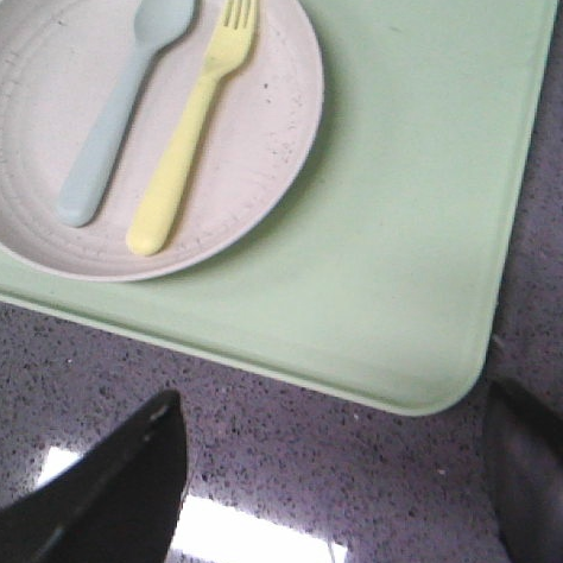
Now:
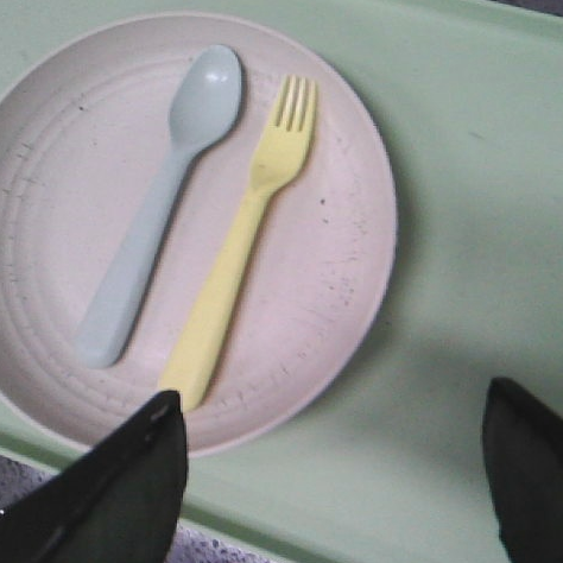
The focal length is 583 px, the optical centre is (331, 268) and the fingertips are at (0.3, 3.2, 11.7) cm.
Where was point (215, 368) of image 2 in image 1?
[176, 223]
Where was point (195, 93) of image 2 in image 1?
[156, 1]
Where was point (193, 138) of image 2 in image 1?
[154, 37]
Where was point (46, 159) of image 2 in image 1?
[30, 65]
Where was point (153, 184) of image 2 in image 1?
[121, 76]
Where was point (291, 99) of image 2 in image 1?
[237, 2]
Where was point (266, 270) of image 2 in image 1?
[218, 142]
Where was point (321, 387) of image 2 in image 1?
[256, 220]
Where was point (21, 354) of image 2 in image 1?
[10, 217]
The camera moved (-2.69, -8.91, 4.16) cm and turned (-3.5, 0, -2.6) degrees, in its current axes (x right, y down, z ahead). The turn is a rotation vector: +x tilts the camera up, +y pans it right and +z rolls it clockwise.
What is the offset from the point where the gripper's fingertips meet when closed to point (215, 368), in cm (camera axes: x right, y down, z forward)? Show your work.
Same point in image 1: (176, 223)
Lens distortion: small
With the camera's turn undone = (176, 223) rotated by (3.5, 0, 2.6) degrees = (178, 180)
Parallax in y = 180 − 368 = -188 px
Pixels from centre = 180 − 268 = -88 px
Depth = (focal length × move down − pixels from centre × move ahead) ÷ parallax = (583 × (-8.91) − (-88) × 4.16) ÷ (-188) = (-5194.53 − (-366.08)) ÷ (-188) = -4828.45 ÷ (-188) = 25.7 cm
Right of the camera = (x − centre x) × depth ÷ focal length = (215 − 331) × 25.7 ÷ 583 = -5.1 cm
Down from the camera = (y − centre y) × depth ÷ focal length = (368 − 268) × 25.7 ÷ 583 = 4.4 cm
From the fingertips = (right, down, depth) − fingertips = (-5.1, 4.4, 25.7) − (0.3, 3.2, 11.7) = (-5.4, 1.2, 14.0) cm
Between the fingers? no
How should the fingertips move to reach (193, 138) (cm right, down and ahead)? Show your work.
Same point in image 1: (154, 37)
Lens distortion: small
With the camera's turn undone = (154, 37) rotated by (3.5, 0, 2.6) degrees = (161, -13)
Parallax in y = -13 − 138 = -151 px
Pixels from centre = -13 − 268 = -281 px
Depth = (focal length × move down − pixels from centre × move ahead) ÷ parallax = (583 × (-8.91) − (-281) × 4.16) ÷ (-151) = (-5194.53 − (-1168.96)) ÷ (-151) = -4025.57 ÷ (-151) = 26.7 cm
Right of the camera = (x − centre x) × depth ÷ focal length = (193 − 331) × 26.7 ÷ 583 = -6.3 cm
Down from the camera = (y − centre y) × depth ÷ focal length = (138 − 268) × 26.7 ÷ 583 = -6.0 cm
From the fingertips = (right, down, depth) − fingertips = (-6.3, -6.0, 26.7) − (0.3, 3.2, 11.7) = (-6.6, -9.2, 15.0) cm
Between the fingers? no
